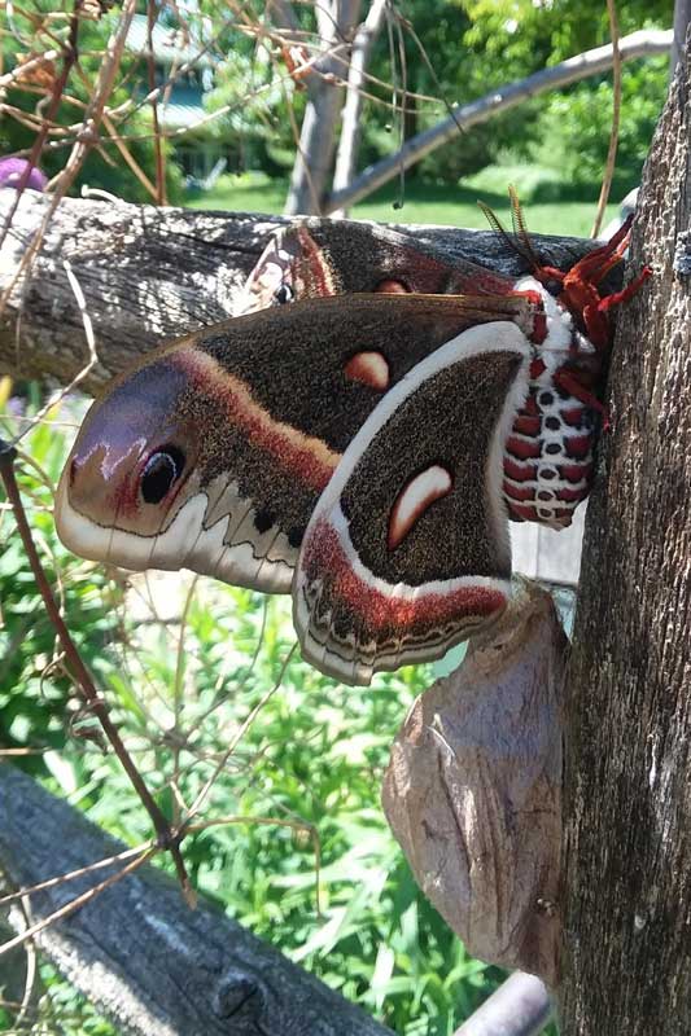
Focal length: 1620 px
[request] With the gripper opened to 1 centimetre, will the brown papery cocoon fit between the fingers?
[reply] No
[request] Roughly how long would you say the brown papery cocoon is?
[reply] 5.4 centimetres
